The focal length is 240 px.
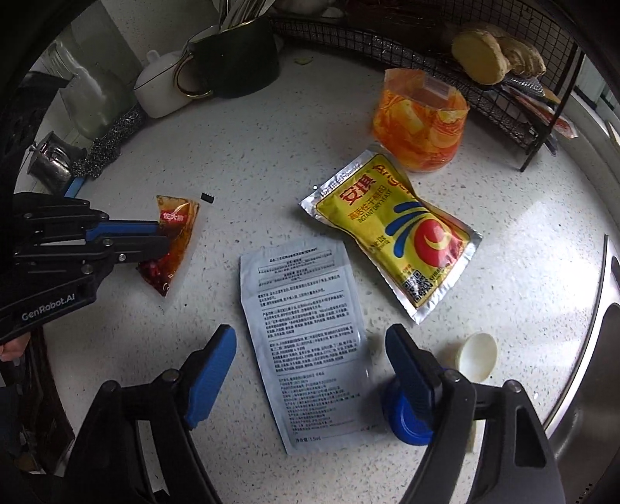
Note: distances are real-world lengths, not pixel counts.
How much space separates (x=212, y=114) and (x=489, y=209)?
27.2cm

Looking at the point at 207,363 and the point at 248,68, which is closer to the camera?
the point at 207,363

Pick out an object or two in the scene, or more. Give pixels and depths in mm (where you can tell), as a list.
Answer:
- blue bottle cap (402, 419): 86 mm
- yellow yeast packet (391, 232): 124 mm
- sink (593, 388)
- silver-white printed pouch (310, 342): 121 mm
- black wire rack (484, 96)
- open orange bag (421, 119): 100 mm

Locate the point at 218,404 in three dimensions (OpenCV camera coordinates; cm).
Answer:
(-5.7, 8.6, 11.6)

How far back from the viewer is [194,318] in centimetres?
13.4

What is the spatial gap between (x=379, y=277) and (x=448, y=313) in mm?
46

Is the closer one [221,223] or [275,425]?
[275,425]

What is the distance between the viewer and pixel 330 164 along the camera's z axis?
0.502 ft

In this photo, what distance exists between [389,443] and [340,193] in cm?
15.0

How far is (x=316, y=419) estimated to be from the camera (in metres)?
0.11

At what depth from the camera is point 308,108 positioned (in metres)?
0.18

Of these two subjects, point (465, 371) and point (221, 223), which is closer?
point (465, 371)

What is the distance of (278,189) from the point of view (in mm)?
153

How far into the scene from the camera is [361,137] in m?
0.16

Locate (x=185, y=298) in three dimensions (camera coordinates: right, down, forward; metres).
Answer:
(-0.084, 0.023, 0.140)

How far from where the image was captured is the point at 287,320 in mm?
126

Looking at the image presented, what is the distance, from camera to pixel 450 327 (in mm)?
111

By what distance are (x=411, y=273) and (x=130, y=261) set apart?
0.527ft
